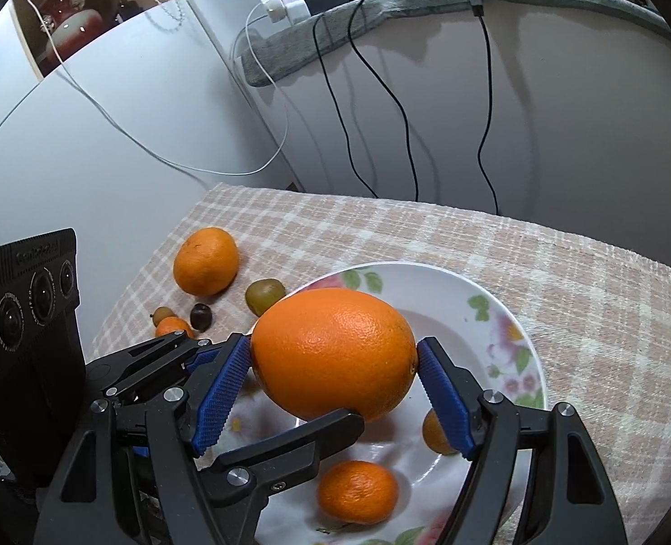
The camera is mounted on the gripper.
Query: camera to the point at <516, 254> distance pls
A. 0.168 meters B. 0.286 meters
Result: A. 0.168 meters
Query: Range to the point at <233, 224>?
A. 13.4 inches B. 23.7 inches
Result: A. 13.4 inches
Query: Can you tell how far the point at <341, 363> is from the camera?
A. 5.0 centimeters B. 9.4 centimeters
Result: B. 9.4 centimeters
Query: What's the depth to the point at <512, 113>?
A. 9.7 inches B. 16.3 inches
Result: A. 9.7 inches
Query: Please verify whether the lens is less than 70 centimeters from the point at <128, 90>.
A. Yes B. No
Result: A. Yes
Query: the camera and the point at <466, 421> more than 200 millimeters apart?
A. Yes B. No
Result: B. No
